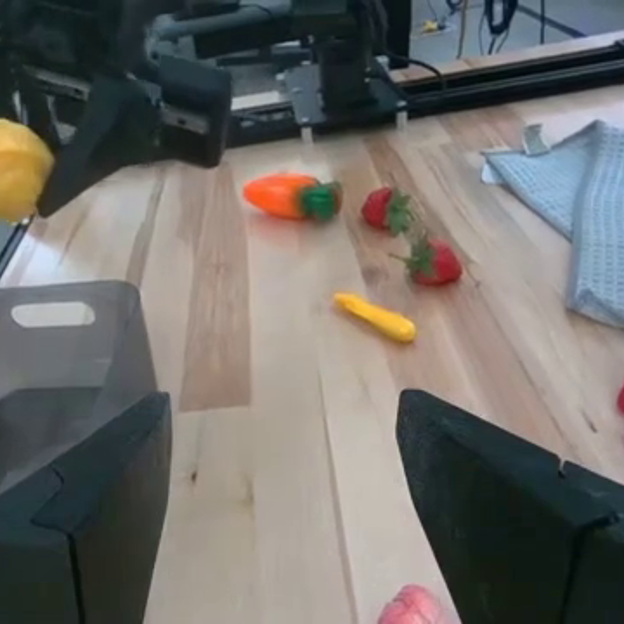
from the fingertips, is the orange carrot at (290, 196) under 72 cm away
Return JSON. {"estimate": true}
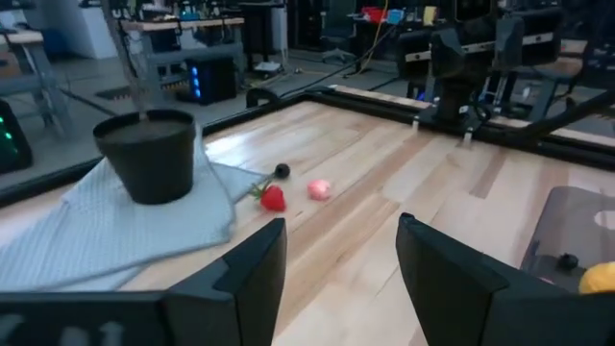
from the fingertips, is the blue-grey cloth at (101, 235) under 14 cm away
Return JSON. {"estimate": false}
